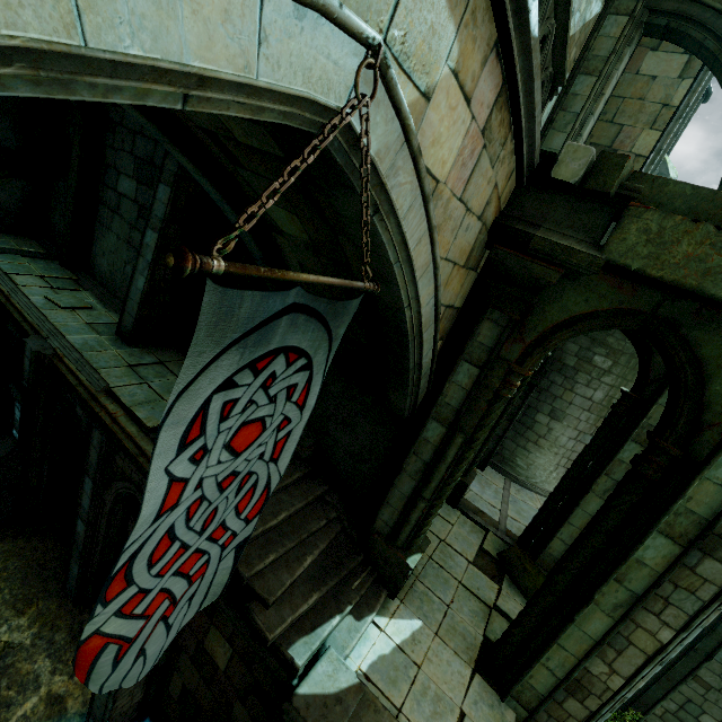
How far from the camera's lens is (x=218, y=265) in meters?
1.70

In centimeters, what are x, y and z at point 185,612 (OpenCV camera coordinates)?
(-204, 292, 420)

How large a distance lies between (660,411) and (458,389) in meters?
5.23

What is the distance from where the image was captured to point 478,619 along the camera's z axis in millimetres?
7539

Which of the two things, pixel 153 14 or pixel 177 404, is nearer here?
pixel 153 14

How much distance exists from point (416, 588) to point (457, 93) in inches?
333

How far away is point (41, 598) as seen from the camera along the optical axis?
8.59 meters

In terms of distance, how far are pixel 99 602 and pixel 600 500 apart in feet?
32.2

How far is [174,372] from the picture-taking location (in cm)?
938

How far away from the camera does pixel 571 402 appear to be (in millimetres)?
12773

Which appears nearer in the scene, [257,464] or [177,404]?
[177,404]

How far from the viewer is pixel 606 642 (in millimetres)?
5332

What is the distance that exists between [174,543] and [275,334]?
198cm

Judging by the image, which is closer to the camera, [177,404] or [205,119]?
[177,404]

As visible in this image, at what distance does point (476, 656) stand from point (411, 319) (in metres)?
6.58

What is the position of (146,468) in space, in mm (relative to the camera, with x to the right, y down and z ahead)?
(-3909, 1960, 6566)

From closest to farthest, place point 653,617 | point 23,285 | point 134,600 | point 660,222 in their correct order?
1. point 134,600
2. point 660,222
3. point 653,617
4. point 23,285

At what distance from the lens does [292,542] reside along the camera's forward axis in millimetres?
6562

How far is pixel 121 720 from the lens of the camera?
290 inches

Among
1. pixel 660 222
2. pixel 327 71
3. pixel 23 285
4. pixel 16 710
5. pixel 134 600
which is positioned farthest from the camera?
pixel 23 285

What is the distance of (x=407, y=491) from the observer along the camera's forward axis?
6840 mm

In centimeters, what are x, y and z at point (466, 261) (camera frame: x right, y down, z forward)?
(158, -150, 542)

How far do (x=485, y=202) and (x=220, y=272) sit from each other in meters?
4.27
